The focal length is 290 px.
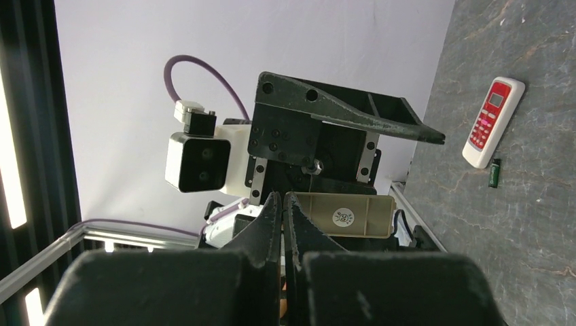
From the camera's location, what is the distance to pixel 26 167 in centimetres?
178.7

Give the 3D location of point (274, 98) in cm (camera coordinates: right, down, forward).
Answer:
(-0.8, -4.4, 19.7)

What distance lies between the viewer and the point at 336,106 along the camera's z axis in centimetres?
17.1

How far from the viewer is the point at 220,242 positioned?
465 mm

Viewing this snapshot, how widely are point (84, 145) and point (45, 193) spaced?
1.474 metres

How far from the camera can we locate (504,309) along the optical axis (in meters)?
0.377

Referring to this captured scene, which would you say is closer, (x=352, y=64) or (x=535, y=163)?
(x=535, y=163)

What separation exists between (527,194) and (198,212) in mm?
779

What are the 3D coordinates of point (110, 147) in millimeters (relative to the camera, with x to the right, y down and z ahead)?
(-502, -48, 831)

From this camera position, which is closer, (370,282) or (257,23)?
(370,282)

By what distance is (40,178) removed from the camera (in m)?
1.852

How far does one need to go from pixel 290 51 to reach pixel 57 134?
176.8 centimetres

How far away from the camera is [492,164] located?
42.5 cm

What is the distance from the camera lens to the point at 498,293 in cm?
38.9

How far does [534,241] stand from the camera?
345 millimetres

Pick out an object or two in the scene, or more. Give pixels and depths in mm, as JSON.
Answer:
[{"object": "red-and-white remote", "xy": [492, 122], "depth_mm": 423}]

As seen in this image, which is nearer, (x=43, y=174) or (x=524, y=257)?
(x=524, y=257)

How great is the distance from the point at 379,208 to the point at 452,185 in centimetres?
45.9
